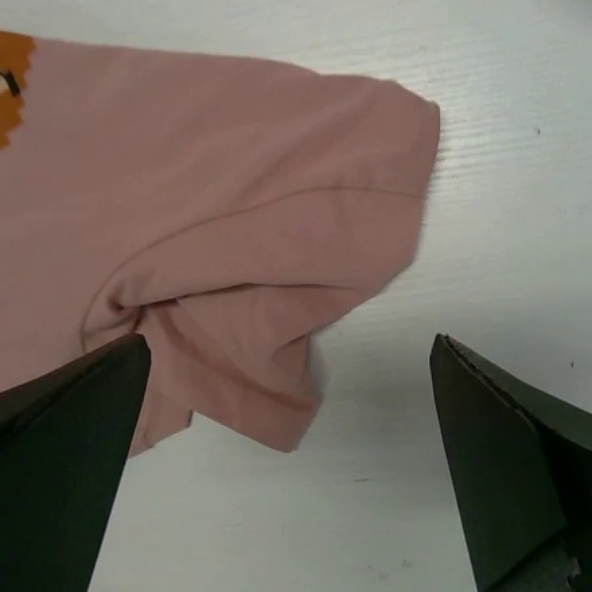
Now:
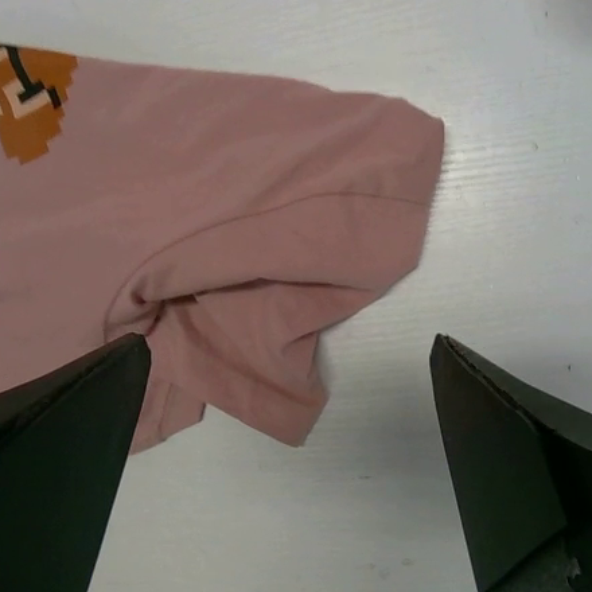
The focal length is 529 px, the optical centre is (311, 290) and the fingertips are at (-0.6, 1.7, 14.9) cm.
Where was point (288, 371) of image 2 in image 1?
[279, 376]
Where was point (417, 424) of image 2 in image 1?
[412, 424]
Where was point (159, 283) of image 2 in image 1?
[138, 288]
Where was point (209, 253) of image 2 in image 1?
[190, 256]
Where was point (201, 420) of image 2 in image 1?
[188, 427]
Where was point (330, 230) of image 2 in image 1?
[319, 228]
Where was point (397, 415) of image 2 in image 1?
[392, 415]
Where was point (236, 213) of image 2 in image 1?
[218, 210]
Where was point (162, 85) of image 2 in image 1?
[130, 69]
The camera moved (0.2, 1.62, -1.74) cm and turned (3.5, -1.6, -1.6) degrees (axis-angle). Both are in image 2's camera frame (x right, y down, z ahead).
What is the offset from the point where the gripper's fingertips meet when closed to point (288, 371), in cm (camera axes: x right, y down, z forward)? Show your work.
Same point in image 1: (279, 376)
Lens distortion: small
Without the rotation = (279, 376) rotated by (-3.5, 1.6, 1.6) degrees = (291, 409)
Shift in y = 409 - 371 = 38 px
Pixels from centre = 409 - 290 = 119 px
Depth = (focal length * move down - pixels from centre * move ahead) / shift = (529 * 1.62 - 119 * (-1.74)) / 38 = (856.98 - (-207.06)) / 38 = 1064.04 / 38 = 28.0 cm
Right of the camera = (x - centre x) * depth / focal length = (288 - 311) * 28.0 / 529 = -1.2 cm
Down from the camera = (y - centre y) * depth / focal length = (371 - 290) * 28.0 / 529 = 4.3 cm
Offset = (right, down, depth) - fingertips = (-1.2, 4.3, 28.0) - (-0.6, 1.7, 14.9) = (-0.6, 2.6, 13.1) cm
Is that point where the fingertips would close? no
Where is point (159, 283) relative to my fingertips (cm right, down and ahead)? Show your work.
Same point in image 1: (138, 288)
Lens distortion: small
Without the rotation = (138, 288) rotated by (-3.5, 1.6, 1.6) degrees = (154, 316)
Shift in y = 316 - 283 = 33 px
Pixels from centre = 316 - 290 = 26 px
Depth = (focal length * move down - pixels from centre * move ahead) / shift = (529 * 1.62 - 26 * (-1.74)) / 33 = (856.98 - (-45.24)) / 33 = 902.22 / 33 = 27.3 cm
Right of the camera = (x - centre x) * depth / focal length = (159 - 311) * 27.3 / 529 = -7.8 cm
Down from the camera = (y - centre y) * depth / focal length = (283 - 290) * 27.3 / 529 = -0.4 cm
Offset = (right, down, depth) - fingertips = (-7.8, -0.4, 27.3) - (-0.6, 1.7, 14.9) = (-7.2, -2.1, 12.4) cm
Is that point where the fingertips would close? no
